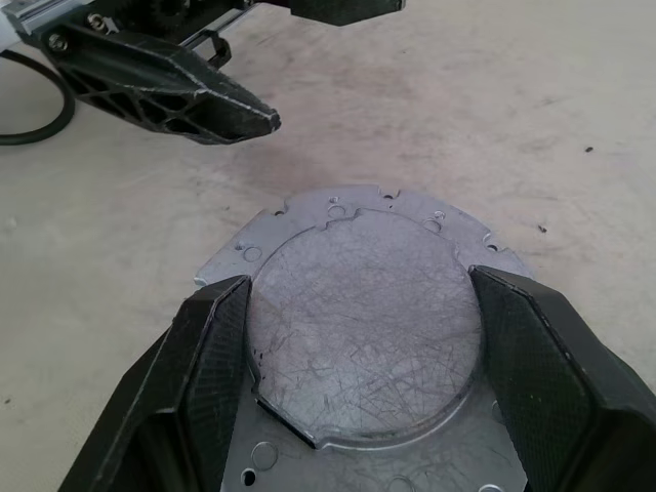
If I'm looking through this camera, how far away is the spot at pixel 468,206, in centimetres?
16.3

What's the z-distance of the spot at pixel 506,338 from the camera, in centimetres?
8.3

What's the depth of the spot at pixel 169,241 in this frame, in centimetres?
15.8

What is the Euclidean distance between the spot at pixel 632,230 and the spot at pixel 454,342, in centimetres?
10.9

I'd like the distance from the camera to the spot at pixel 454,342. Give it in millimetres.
93

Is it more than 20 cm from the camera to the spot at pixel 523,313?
no

